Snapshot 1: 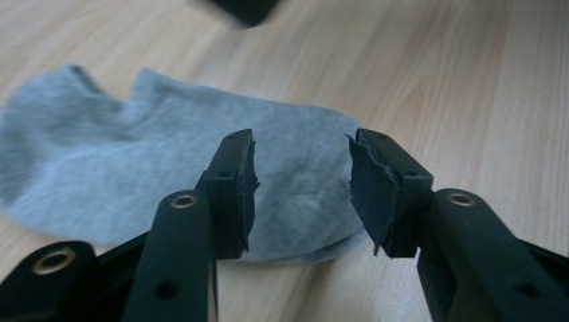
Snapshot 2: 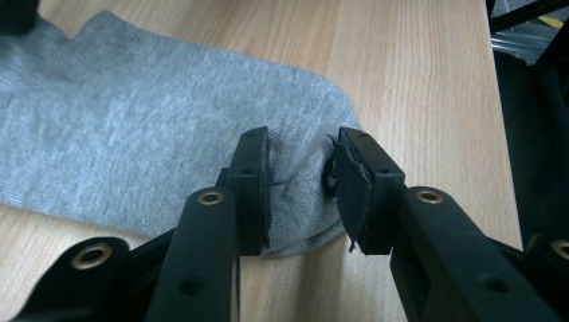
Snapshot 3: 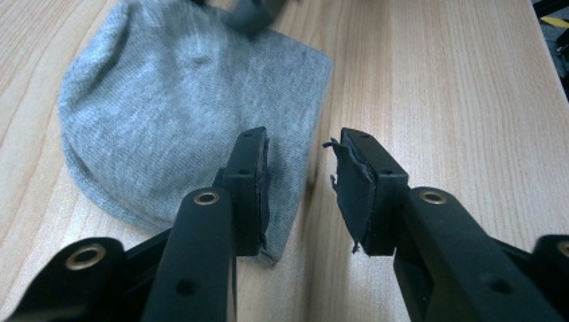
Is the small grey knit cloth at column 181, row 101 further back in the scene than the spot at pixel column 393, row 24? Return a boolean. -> False
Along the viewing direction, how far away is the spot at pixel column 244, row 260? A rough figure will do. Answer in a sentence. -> From where the picture was taken, the spot at pixel column 244, row 260 is about 97 mm away.
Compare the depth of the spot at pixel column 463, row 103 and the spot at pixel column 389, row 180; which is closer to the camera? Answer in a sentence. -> In the comparison between the spot at pixel column 463, row 103 and the spot at pixel column 389, row 180, the closer to the camera is the spot at pixel column 389, row 180.
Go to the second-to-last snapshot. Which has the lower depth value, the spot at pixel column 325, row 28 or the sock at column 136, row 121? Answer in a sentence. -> Comparing the spot at pixel column 325, row 28 with the sock at column 136, row 121, the nearer to the camera is the sock at column 136, row 121.
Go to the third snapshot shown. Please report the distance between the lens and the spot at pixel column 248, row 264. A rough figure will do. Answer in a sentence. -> The distance between the lens and the spot at pixel column 248, row 264 is 98 mm.
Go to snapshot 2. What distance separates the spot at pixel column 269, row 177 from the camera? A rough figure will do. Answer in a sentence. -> In camera coordinates, the spot at pixel column 269, row 177 has a depth of 93 mm.
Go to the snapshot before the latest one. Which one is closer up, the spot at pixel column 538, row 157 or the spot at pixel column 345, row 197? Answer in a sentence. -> When the spot at pixel column 538, row 157 and the spot at pixel column 345, row 197 are compared by distance to the camera, the closer is the spot at pixel column 345, row 197.
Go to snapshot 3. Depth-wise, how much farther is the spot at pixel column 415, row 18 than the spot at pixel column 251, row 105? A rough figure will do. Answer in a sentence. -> Relative to the camera, the spot at pixel column 415, row 18 is deeper than the spot at pixel column 251, row 105 by 58 mm.
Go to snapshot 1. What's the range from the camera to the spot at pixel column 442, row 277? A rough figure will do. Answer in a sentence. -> The camera's distance to the spot at pixel column 442, row 277 comes out to 66 mm.
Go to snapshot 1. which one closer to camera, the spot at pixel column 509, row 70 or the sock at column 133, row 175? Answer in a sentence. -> The spot at pixel column 509, row 70 and the sock at column 133, row 175 differ in depth, and the closer of them is the sock at column 133, row 175.
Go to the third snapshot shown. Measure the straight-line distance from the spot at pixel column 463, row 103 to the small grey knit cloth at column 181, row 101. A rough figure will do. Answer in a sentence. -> Measured point to point, the spot at pixel column 463, row 103 and the small grey knit cloth at column 181, row 101 are 124 mm apart.
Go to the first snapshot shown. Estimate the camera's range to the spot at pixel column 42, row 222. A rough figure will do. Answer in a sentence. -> The depth of the spot at pixel column 42, row 222 is 119 mm.
